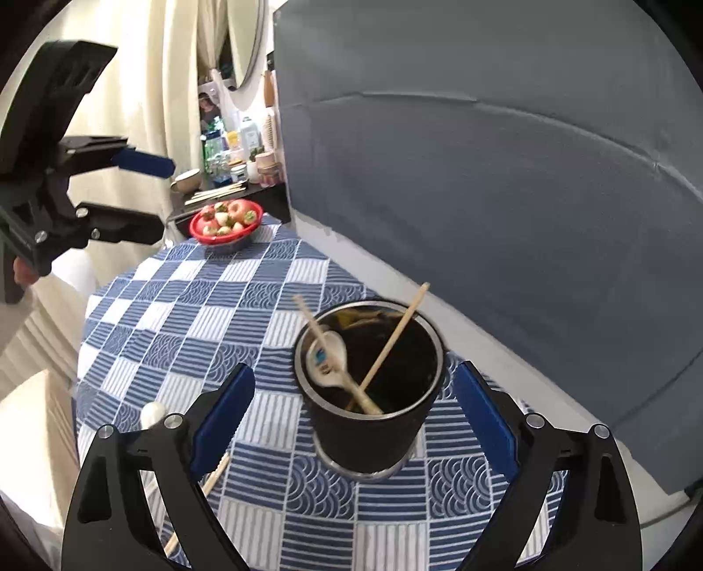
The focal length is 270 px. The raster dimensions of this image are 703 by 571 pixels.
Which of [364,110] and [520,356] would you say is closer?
[520,356]

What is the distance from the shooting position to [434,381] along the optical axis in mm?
156

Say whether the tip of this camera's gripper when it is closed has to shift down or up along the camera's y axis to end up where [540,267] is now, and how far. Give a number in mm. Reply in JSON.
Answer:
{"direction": "up", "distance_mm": 65}

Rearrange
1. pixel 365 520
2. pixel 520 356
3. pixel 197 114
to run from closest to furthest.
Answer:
1. pixel 365 520
2. pixel 520 356
3. pixel 197 114

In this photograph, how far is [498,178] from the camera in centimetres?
25.5

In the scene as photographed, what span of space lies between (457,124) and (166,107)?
4.052 feet

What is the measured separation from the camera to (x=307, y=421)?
0.958ft

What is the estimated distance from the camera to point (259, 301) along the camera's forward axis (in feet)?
1.504

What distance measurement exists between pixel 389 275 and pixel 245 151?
66.6 centimetres

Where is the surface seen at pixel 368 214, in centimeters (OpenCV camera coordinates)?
(3.4, -14.6, 49.1)

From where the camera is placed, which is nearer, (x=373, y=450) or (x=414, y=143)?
(x=373, y=450)

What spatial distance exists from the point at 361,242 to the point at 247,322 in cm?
27.9

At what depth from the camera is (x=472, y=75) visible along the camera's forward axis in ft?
0.686

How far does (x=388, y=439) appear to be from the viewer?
16.1 centimetres

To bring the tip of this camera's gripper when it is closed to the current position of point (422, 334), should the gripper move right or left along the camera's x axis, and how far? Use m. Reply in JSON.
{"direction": "right", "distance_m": 0.052}

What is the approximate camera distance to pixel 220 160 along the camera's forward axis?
900 mm

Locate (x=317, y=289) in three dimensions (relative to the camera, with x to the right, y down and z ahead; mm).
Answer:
(-59, -6, 477)

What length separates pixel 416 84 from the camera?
0.897 feet

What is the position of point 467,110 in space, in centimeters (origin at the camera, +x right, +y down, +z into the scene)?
(13.6, -21.2, 24.1)

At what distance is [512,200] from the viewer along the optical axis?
0.253 meters

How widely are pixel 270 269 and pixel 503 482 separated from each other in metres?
0.529

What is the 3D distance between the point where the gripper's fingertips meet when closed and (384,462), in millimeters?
145

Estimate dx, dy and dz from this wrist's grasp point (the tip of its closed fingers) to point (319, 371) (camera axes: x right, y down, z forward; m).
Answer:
(-0.023, 0.020, 0.059)

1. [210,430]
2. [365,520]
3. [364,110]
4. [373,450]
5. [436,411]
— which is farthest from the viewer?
[364,110]

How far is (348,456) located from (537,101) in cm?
38.1

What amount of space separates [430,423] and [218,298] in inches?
16.28

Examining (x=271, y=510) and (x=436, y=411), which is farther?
(x=436, y=411)
